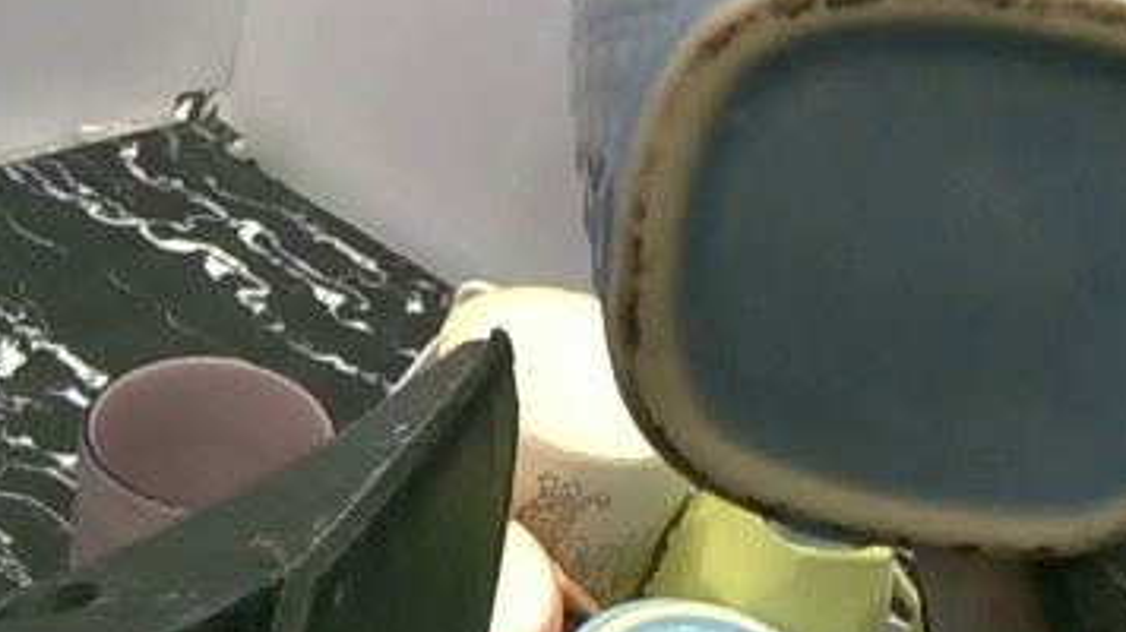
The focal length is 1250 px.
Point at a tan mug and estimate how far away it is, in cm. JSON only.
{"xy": [602, 500], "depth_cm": 40.2}
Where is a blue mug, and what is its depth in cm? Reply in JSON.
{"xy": [963, 93], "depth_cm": 7.3}
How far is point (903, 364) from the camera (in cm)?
8.0
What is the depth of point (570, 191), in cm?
76.0
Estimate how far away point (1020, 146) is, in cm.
7.4
